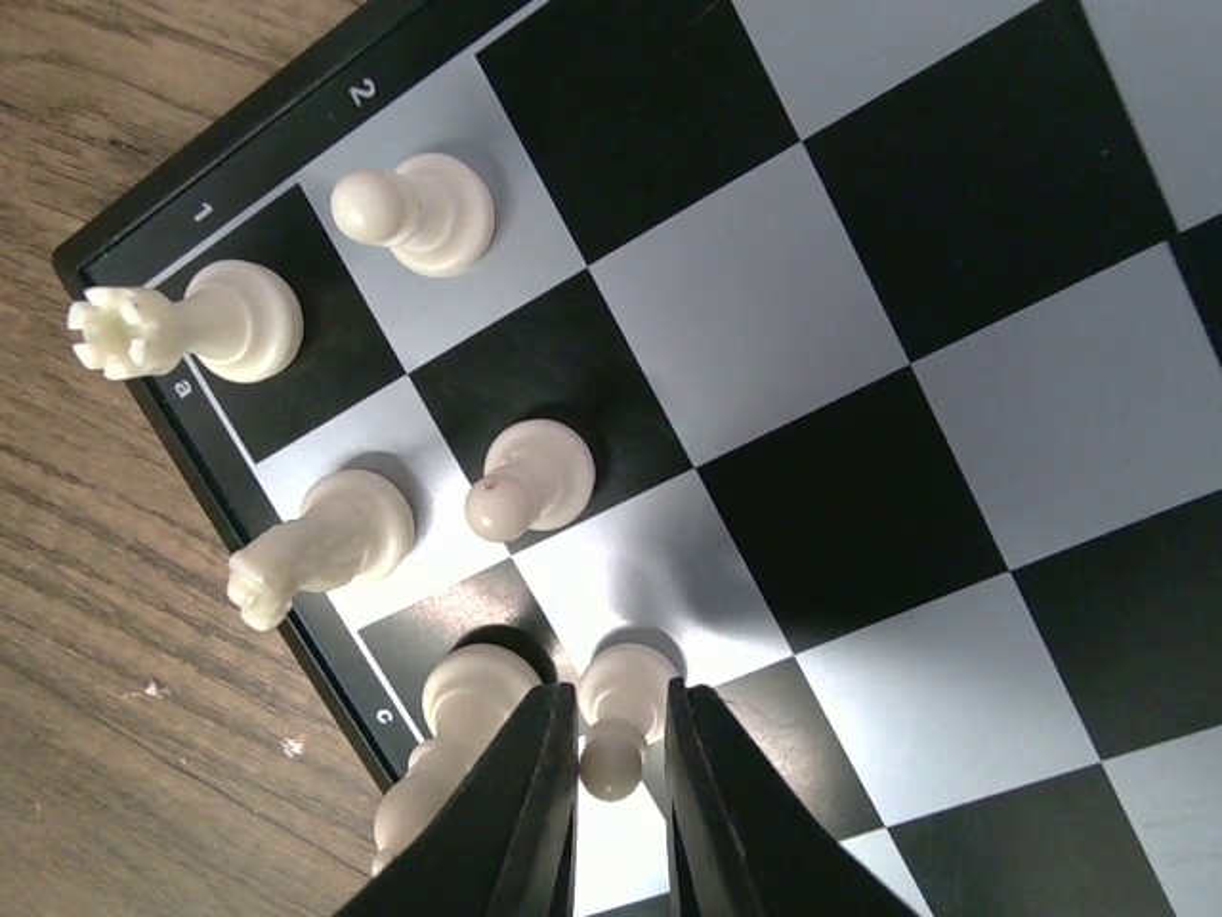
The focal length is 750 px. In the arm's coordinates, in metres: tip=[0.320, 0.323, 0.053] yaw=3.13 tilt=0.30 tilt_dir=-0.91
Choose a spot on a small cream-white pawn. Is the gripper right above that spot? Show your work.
Small cream-white pawn: pixel (615, 717)
Spot straight below the gripper: (619, 727)
Error right in the picture ~ -0.002 m
Error up in the picture ~ -0.001 m
Picture right, in the arm's axes = (cos(yaw), sin(yaw)) = (cos(3.13), sin(3.13)) = (-1.000, 0.012)
Picture up, in the arm's axes = (-sin(yaw), cos(yaw)) = (-0.012, -1.000)
Move = error right * picture right + error up * picture up = -0.002 * (-1.000, 0.012) + (-0.001) * (-0.012, -1.000) = (0.002, 0.001) m
New position = tip + move = (0.320, 0.323) + (0.002, 0.001) = (0.322, 0.324) m
Distance to move = sqrt(0.002**2 + 0.001**2) = 0.002 m
Lined up (within 0.02 m)? 0.002 < 0.02, so yes
